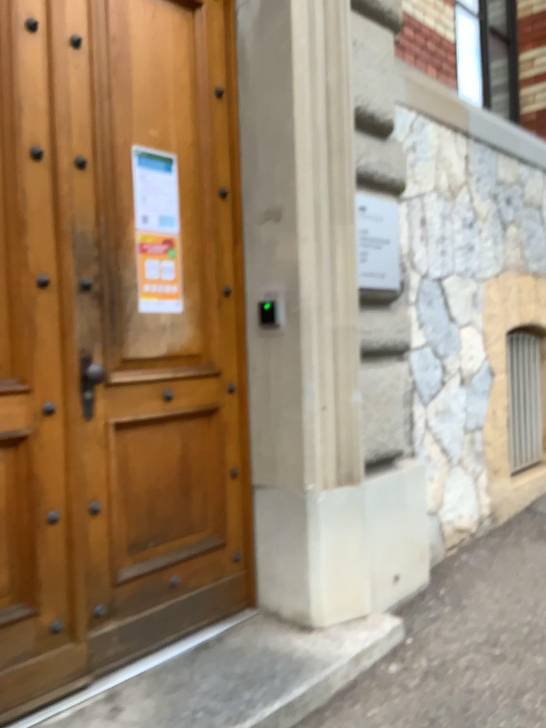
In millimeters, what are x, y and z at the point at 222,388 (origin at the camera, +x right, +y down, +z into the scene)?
(-208, 99, 2877)

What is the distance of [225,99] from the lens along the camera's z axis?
9.58ft

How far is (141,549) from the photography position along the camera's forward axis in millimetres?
2565

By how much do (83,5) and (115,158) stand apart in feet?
1.65

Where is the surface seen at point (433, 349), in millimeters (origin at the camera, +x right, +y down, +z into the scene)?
(855, -79, 3748)

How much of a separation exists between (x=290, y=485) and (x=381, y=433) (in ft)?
2.02

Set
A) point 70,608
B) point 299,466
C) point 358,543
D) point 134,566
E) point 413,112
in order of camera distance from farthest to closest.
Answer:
1. point 413,112
2. point 358,543
3. point 299,466
4. point 134,566
5. point 70,608

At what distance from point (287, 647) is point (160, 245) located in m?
1.60

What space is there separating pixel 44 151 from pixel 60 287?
0.44 meters

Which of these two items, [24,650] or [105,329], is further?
[105,329]

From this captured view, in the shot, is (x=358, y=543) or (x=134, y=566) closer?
(x=134, y=566)

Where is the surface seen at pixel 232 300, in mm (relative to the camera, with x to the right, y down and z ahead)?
(-170, -263, 2903)

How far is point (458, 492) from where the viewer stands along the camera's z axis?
160 inches

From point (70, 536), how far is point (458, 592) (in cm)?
198

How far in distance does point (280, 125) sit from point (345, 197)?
38 cm

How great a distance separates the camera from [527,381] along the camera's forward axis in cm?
497

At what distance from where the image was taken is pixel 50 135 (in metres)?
2.24

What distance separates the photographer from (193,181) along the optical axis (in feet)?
9.12

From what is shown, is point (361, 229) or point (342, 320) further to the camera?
point (361, 229)

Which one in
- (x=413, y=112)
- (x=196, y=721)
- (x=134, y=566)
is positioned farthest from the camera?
(x=413, y=112)

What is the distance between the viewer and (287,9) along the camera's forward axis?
2.75m

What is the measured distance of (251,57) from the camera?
2.81 m

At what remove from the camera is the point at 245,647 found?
2.66 meters
